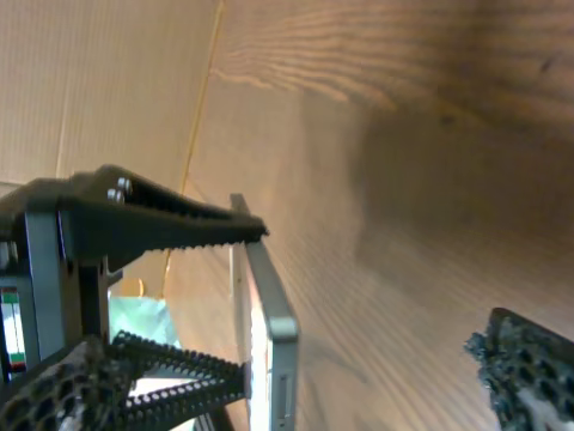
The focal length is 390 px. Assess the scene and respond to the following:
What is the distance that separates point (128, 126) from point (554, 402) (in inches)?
28.22

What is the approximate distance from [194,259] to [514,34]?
0.543 meters

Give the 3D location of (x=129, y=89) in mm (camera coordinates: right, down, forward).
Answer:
(-271, -217, 661)

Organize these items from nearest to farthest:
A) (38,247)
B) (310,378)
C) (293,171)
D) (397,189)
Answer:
(38,247), (397,189), (310,378), (293,171)

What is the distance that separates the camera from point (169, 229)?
142 mm

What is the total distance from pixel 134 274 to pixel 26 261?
707mm

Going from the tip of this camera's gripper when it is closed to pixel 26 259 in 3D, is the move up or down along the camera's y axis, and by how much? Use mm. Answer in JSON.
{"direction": "up", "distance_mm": 20}

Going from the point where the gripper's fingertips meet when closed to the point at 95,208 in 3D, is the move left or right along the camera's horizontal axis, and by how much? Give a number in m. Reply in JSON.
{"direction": "left", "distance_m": 0.062}

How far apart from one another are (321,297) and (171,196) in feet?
0.628

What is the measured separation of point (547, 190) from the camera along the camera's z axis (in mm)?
181

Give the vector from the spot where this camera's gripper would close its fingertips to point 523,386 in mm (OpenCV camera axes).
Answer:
(52, 2, -11)

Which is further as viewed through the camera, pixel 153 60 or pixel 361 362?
pixel 153 60

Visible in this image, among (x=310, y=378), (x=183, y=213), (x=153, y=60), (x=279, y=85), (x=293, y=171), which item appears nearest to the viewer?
(x=183, y=213)

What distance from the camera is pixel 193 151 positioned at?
726mm

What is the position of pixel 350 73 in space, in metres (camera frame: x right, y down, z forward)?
(0.054, -0.119, 0.325)

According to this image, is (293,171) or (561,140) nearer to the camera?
(561,140)

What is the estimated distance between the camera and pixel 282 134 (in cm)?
41.8

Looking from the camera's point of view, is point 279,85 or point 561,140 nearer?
point 561,140

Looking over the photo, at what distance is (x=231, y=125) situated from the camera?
1.838 feet

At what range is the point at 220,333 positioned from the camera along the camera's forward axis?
506mm

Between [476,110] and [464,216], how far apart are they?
0.059 metres

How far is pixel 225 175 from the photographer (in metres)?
0.561

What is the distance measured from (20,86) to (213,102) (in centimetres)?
30.3

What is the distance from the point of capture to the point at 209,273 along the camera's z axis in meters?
0.569

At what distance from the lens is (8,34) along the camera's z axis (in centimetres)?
57.7

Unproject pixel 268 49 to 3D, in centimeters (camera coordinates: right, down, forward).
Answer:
(-2.3, -20.6, 48.1)

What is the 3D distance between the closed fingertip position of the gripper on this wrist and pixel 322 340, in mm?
234
